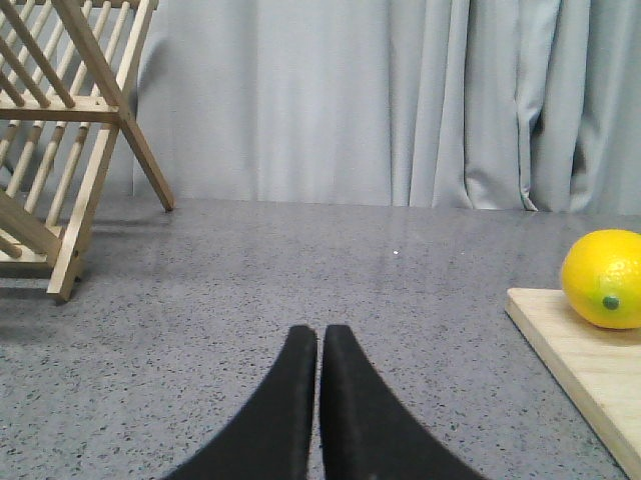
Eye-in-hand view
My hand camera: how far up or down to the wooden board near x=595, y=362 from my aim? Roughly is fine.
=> Go 113 mm down.
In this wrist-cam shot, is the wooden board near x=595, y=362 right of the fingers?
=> yes
